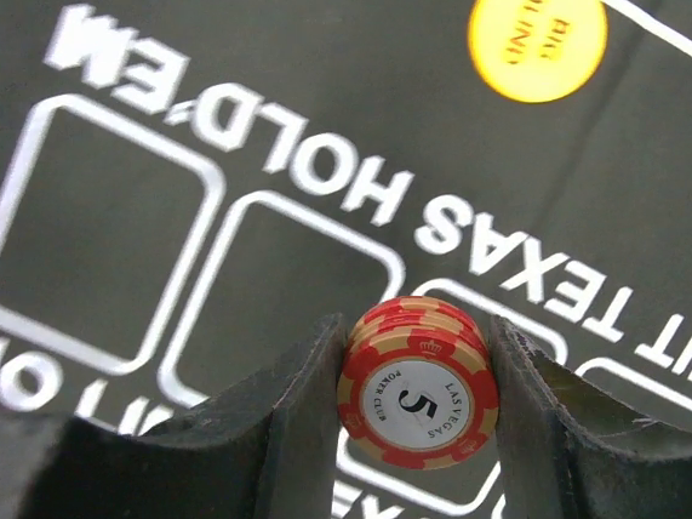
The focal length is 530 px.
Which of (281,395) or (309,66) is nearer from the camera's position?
(281,395)

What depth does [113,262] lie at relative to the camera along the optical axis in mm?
221

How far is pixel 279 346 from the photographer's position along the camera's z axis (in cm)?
22.3

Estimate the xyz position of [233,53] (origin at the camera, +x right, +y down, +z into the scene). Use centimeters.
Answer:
(-4.1, -7.6, 20.2)

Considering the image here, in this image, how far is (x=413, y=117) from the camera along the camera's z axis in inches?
7.88

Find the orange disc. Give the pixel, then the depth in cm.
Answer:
(538, 33), 18.7 cm

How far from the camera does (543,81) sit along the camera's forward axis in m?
0.19

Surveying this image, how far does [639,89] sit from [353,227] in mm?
124

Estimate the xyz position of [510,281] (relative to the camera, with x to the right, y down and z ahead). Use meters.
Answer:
(0.068, 0.009, 0.209)

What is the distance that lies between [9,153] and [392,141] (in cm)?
14.4

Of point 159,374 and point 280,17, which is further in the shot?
point 159,374

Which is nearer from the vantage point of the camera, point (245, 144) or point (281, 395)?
point (281, 395)

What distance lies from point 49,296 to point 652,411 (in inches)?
10.15

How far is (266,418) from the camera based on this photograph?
0.250 ft

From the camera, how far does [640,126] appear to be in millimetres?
193

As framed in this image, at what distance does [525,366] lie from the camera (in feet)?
0.33

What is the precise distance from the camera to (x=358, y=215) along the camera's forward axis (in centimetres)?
20.9

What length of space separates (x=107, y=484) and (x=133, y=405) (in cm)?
21.7
